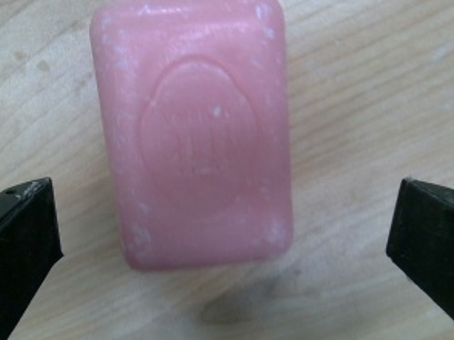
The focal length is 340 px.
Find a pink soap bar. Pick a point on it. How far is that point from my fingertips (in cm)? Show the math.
Where the fingertips would meet: at (216, 206), depth ≈ 11.4 cm
Pink soap bar: at (193, 134), depth ≈ 8.9 cm
Forward = object depth - fingertip depth = 8.9 - 11.4 = -2.5 cm
Right of the fingertips ≈ -0.8 cm
Down from the fingertips ≈ -2.1 cm
Total distance = √(forward² + right² + down²) = √((-2.5)² + (-0.8)² + (-2.1)²) = 3.4 cm
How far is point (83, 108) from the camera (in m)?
0.116
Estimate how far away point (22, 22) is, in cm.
11.0
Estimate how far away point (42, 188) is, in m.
0.081
